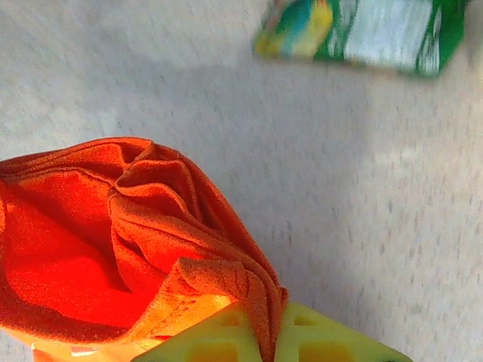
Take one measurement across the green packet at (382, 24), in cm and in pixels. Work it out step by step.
True size ≈ 16.3 cm
Edge pixels: (263, 24), (463, 24)
Size in the image = 463 - 263 = 200 px
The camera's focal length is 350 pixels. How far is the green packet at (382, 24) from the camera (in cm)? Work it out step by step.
Depth = focal length × true size / size in the image = 350 × 16.3 / 200 = 28.5 cm
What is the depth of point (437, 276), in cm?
24.6
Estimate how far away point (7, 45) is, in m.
0.43
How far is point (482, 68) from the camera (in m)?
0.27
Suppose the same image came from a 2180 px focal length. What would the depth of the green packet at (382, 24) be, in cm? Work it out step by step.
Depth = focal length × true size / size in the image = 2180 × 16.3 / 200 = 177.7 cm
